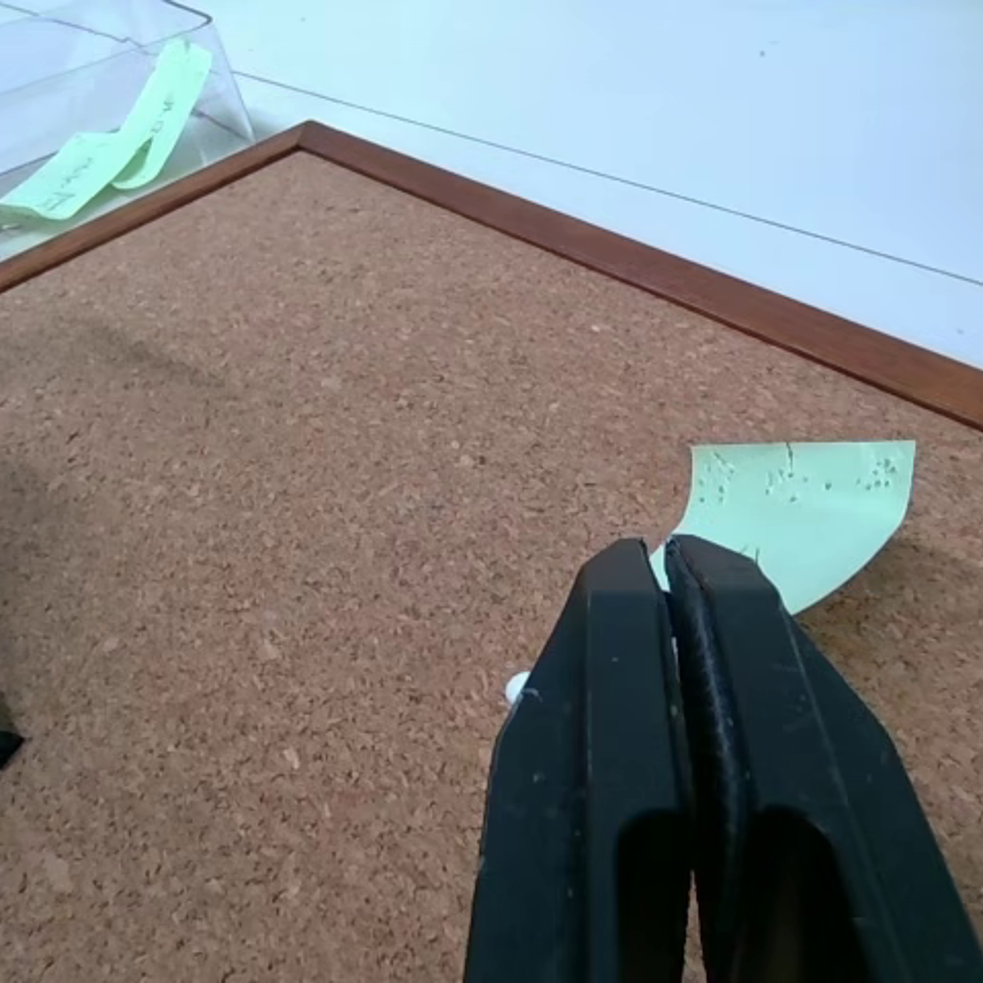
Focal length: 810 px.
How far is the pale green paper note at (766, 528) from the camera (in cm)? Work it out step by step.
Real size ≈ 4.2 cm
Endpoints: (676, 530), (897, 526)
Apparent size = √((897 - 676)² + (530 - 526)²) = 221 px
Distance from the camera = focal length · real size / apparent size = 810 · 4.2 / 221 = 15.4 cm
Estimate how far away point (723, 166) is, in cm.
28.9
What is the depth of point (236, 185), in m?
0.314
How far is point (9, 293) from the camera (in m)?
0.275
